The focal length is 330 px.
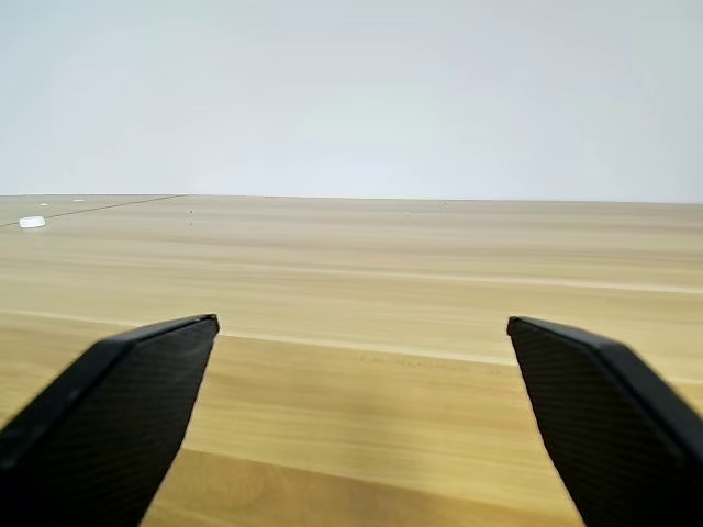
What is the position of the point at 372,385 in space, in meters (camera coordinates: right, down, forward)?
(0.008, 0.053, 0.175)

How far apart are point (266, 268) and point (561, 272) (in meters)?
0.278

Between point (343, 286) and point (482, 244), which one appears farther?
point (482, 244)

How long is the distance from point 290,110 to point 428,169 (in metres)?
0.256

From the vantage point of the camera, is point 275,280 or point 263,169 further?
point 263,169

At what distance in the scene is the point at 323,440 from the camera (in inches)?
5.74

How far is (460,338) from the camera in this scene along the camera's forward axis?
21.4 centimetres

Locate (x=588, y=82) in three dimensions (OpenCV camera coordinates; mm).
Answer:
(336, -295, 484)

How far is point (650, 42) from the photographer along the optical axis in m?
0.453

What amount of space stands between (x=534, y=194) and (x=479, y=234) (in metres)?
0.218

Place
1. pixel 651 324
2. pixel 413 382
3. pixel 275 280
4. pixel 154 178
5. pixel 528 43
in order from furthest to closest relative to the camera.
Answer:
pixel 154 178 > pixel 528 43 > pixel 275 280 > pixel 651 324 > pixel 413 382

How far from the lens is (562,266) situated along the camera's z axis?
32.2cm

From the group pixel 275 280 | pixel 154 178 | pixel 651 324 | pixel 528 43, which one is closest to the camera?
pixel 651 324

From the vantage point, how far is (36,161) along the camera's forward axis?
681 mm

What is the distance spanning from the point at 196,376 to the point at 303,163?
56.5 cm

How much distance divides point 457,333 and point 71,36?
0.827 m

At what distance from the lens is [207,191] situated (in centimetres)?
65.8

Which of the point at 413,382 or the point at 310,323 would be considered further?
the point at 310,323

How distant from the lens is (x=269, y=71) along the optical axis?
54.8 centimetres

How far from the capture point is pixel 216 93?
0.574m

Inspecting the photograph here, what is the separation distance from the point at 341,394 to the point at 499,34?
0.562 m

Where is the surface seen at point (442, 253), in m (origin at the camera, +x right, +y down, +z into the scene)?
(0.091, -0.034, 0.359)

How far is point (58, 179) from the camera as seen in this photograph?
689 millimetres
